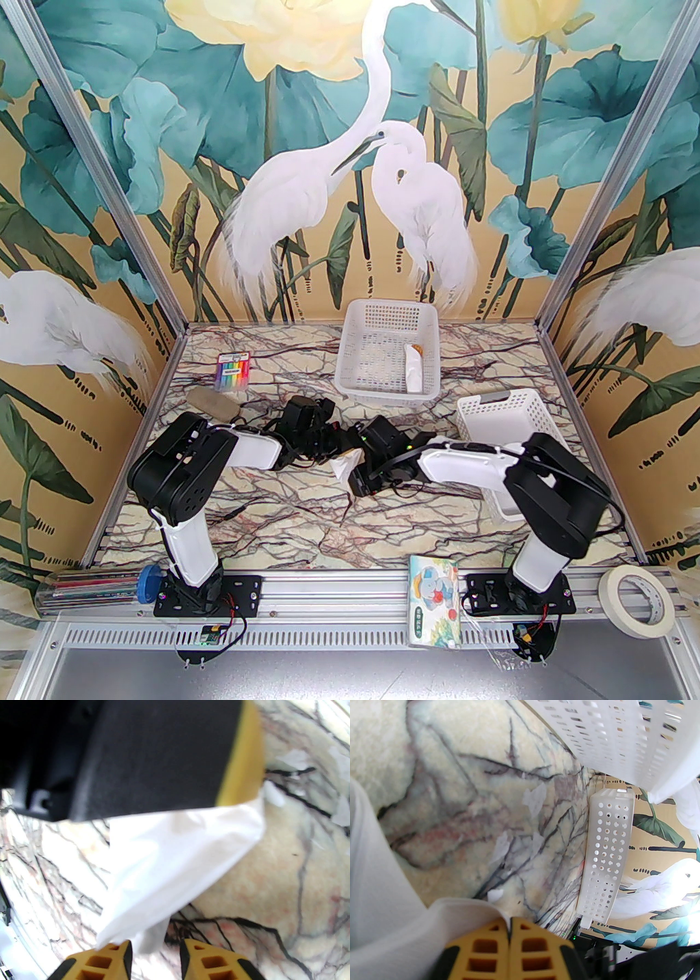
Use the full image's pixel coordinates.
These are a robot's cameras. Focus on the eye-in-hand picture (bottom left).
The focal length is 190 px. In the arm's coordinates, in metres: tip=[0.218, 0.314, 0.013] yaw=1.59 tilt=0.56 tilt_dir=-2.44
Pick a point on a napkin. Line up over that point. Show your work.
Napkin: at (177, 853)
Spot straight below the gripper: (168, 924)
Gap right in the image ≈ 0.008 m
Gap up in the image ≈ 0.044 m
Image right, in the arm's axes = (cos(yaw), sin(yaw)) = (cos(1.59), sin(1.59)) = (-0.019, 1.000)
Image up, in the arm's axes = (-sin(yaw), cos(yaw)) = (-1.000, -0.019)
Move = gap right · image right + gap up · image up = 0.008 · (-0.019, 1.000) + 0.044 · (-1.000, -0.019) = (-0.044, 0.007) m
New position = tip + move = (0.218, 0.314) + (-0.044, 0.007) = (0.174, 0.321) m
Distance to move = √((-0.044)² + 0.007²) = 0.045 m
Lined up to begin with (within 0.02 m)? 0.045 ≥ 0.02, so no
